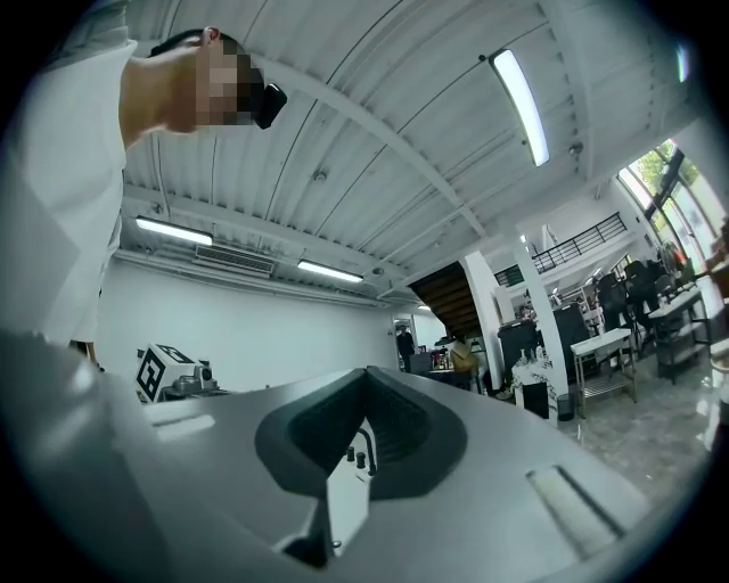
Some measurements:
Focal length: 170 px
Q1. Now find how far the surface at x=377, y=149 is from the surface at x=424, y=292. Tell me briefly.
A1. approx 3.32 m

Q2. Give me the direct distance from the surface at x=486, y=232 to the surface at x=361, y=198. Tell me briefly.
A2. About 2.05 m.

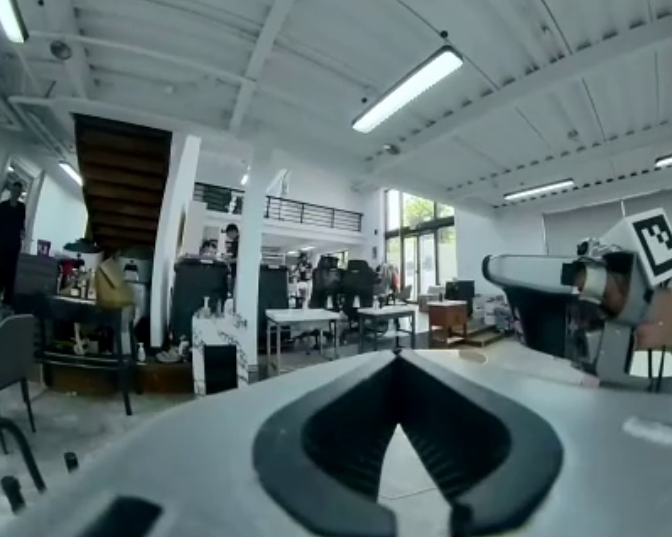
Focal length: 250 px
Q3. Now find how far the surface at x=407, y=255 is from the surface at x=617, y=176. Tell me briefly.
A3. approx 4.46 m

Q4. Give me the direct distance from the surface at x=476, y=146 to the surface at x=303, y=215. Tell me briefly.
A4. About 4.17 m.

